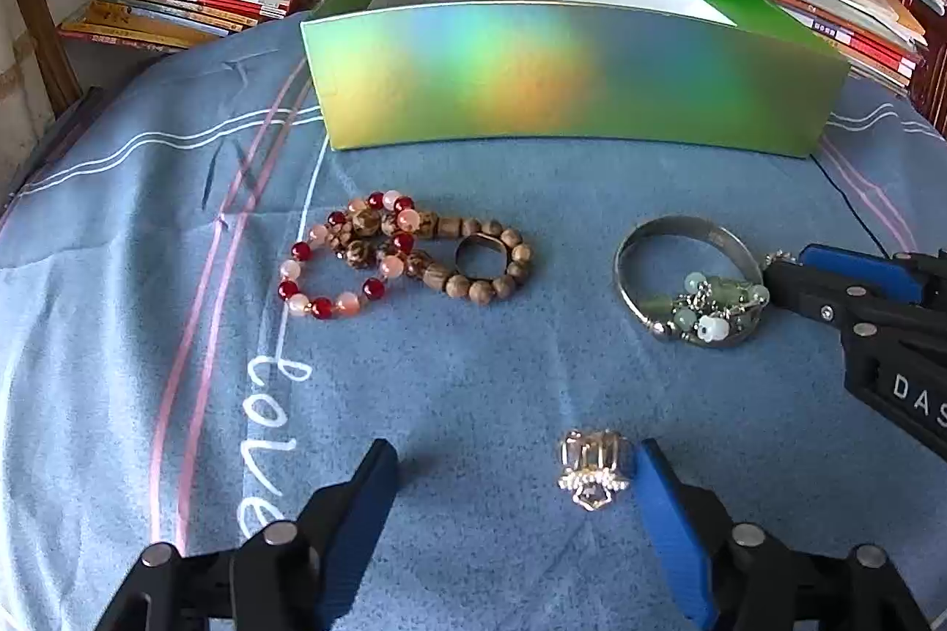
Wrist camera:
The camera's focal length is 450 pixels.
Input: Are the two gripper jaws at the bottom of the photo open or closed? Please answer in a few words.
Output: They are open.
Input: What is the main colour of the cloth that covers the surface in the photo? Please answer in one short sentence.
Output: The cloth is mainly blue.
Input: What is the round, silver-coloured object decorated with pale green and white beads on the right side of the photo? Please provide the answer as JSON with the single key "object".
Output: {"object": "bracelet"}
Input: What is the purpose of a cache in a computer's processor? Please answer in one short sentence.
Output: A cache stores frequently used data close to the processor so that it can be accessed quickly.
